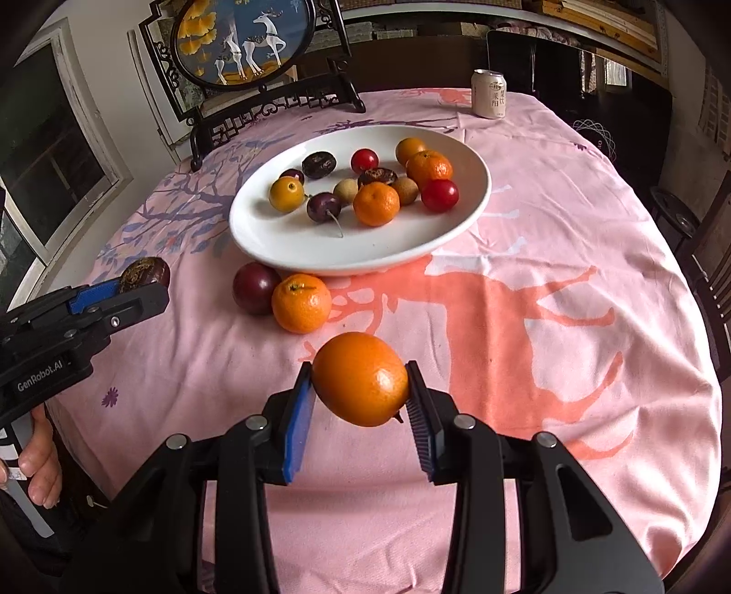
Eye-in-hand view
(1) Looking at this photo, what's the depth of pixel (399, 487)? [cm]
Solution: 12.0cm
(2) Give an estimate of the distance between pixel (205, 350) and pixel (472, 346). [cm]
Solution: 19.7cm
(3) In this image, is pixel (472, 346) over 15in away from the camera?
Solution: No
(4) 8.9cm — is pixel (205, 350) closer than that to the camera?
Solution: No
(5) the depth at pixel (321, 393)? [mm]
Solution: 104mm
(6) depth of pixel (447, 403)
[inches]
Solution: 3.4in
